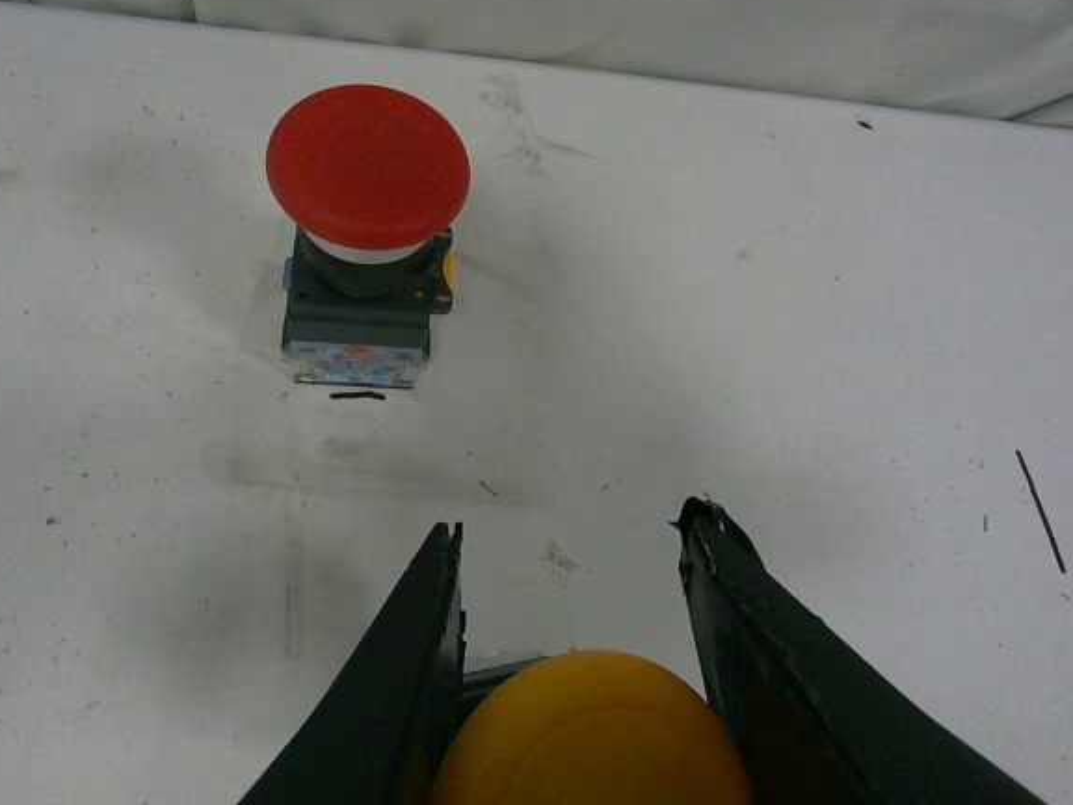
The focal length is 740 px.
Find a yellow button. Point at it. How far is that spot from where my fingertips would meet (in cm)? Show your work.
Where the fingertips would meet: pixel (537, 534), depth ≈ 10.0 cm
Yellow button: pixel (590, 731), depth ≈ 7.2 cm
Forward = object depth − fingertip depth = 7.2 − 10.0 = -2.8 cm
Right of the fingertips ≈ 0.3 cm
Down from the fingertips ≈ 1.3 cm
Straight-line distance = √(forward² + right² + down²) = √((-2.8)² + 0.3² + 1.3²) = 3.1 cm
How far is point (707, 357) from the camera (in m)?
0.224
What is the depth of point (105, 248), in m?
0.202
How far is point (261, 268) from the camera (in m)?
0.208
